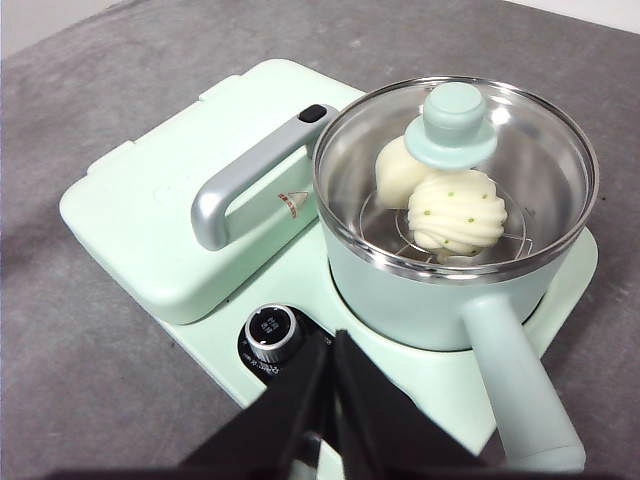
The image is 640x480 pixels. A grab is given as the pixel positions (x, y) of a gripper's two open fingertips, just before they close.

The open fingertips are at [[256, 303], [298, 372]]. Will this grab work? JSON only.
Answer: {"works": true}

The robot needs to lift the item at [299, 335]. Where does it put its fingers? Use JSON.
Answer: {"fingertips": [[273, 292], [278, 389]]}

